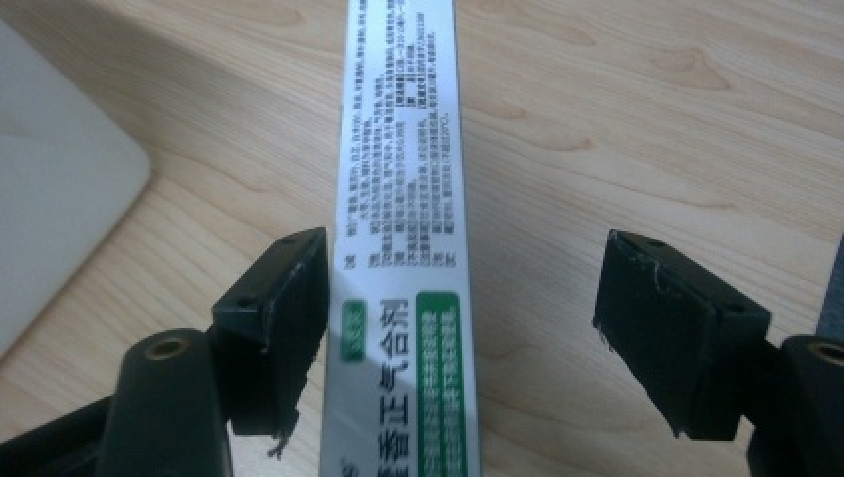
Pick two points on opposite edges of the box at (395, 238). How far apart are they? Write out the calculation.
Real size ≈ 2.6 cm
Edges: (335, 238), (466, 238)
Size in pixels = 466 - 335 = 131 px
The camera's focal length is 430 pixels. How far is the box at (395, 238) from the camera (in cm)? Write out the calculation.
Depth = focal length × real size / size in pixels = 430 × 2.6 / 131 = 8.5 cm
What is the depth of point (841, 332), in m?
0.165
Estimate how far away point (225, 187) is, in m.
0.199
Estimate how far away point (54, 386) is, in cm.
17.0
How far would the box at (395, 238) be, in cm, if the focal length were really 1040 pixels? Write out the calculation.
Depth = focal length × real size / size in pixels = 1040 × 2.6 / 131 = 20.6 cm
